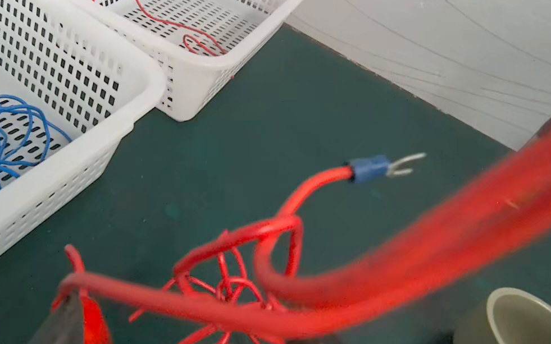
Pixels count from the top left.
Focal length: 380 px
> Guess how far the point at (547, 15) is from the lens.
52.1 cm
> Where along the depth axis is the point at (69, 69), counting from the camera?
29.4 cm
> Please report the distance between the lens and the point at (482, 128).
62.7 cm
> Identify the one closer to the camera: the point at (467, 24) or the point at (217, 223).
the point at (217, 223)
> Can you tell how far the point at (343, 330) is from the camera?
31.8 cm
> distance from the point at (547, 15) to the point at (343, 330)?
44.3 cm
